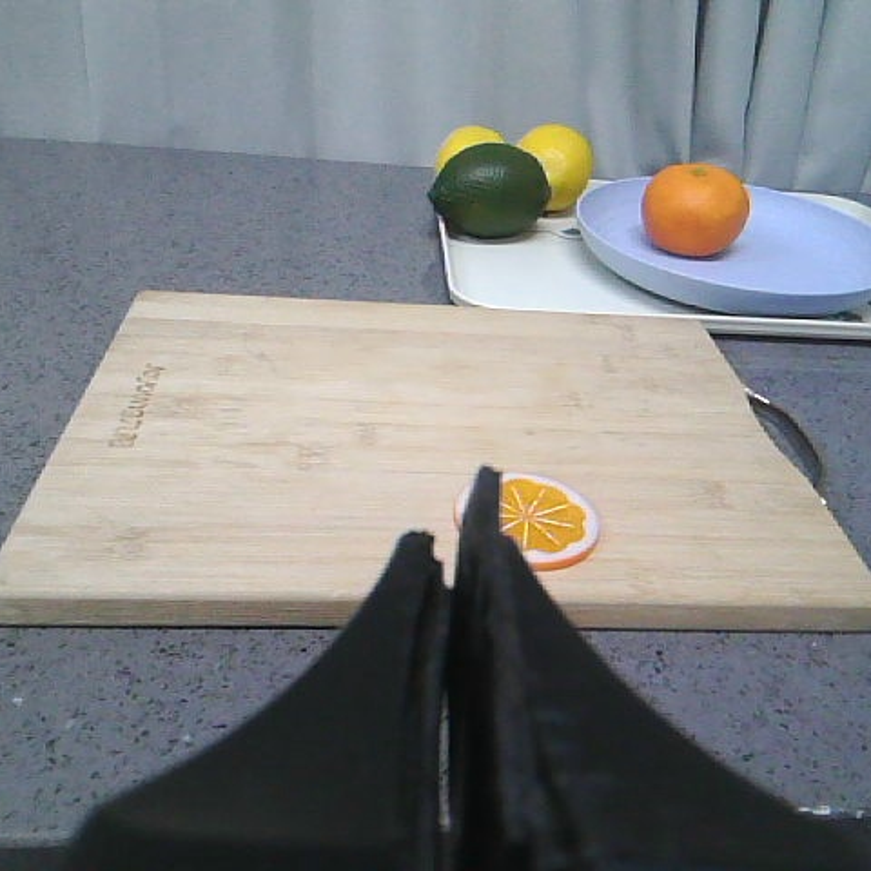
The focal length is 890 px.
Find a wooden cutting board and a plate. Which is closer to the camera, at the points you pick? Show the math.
Wooden cutting board: at (253, 449), depth ≈ 38.5 cm
Plate: at (801, 262), depth ≈ 67.5 cm
Compare the depths: 38.5 < 67.5
Closer: wooden cutting board
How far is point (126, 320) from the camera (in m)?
0.475
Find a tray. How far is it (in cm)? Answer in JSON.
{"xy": [543, 271], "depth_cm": 62.1}
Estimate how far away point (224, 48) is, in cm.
74.1
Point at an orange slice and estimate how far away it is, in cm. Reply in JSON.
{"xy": [550, 521], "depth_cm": 35.5}
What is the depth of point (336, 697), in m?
0.078
